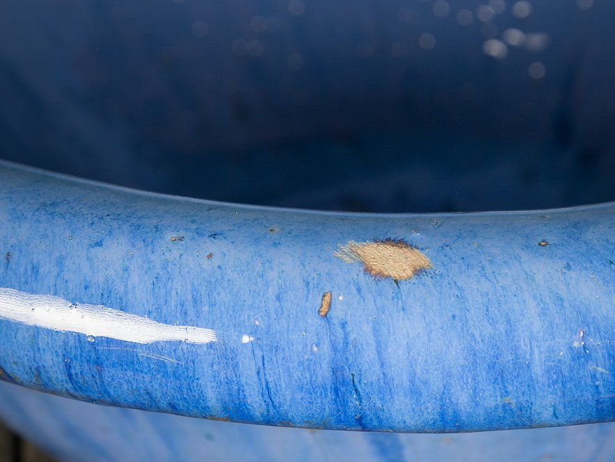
Query: Tell me the distance between the spot at pixel 367,405 and the rust colored chip at 386,258. I need it in centimeters. Roughly is fine.
Result: 3 cm
Query: Tell me the distance between the camera and the spot at pixel 68,229. I need it in centimeters. Roughly is fine.
Result: 26 cm
Query: Give me the range from the camera to the spot at pixel 393,285. I need it in centimeters. Roughly is fine.
Result: 25 cm
Query: What's the camera depth reading for the rust colored chip at 386,258? I need it in centimeters. Roughly is fine.
Result: 25 cm
Query: depth from camera for the spot at pixel 367,405
I need it in centimeters. Roughly is fine.
Result: 25 cm
Query: Straight-line distance, the spot at pixel 68,229 to the spot at pixel 393,285? I need it in centimeters. Roughly is fine.
Result: 7 cm
